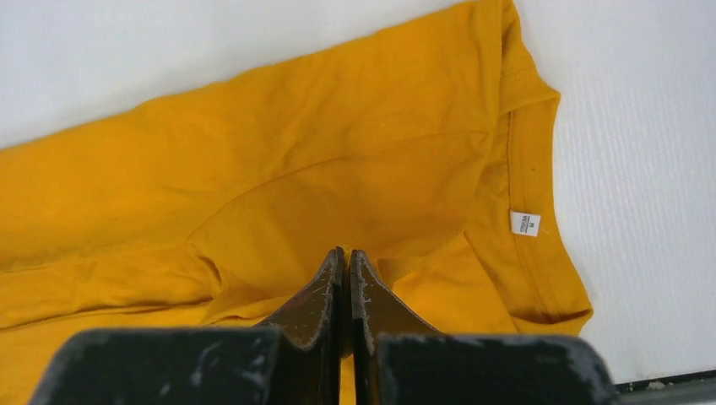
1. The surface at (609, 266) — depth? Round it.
Around 23 centimetres.
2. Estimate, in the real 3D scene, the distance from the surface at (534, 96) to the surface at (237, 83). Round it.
Around 18 centimetres.
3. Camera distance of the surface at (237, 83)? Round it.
Around 23 centimetres.
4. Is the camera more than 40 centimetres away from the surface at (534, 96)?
No.
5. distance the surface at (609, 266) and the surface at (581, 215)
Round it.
Around 4 centimetres.
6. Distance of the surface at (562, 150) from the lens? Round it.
Around 22 centimetres.
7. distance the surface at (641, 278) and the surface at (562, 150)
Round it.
Around 10 centimetres.
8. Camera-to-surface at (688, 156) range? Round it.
Around 21 centimetres.
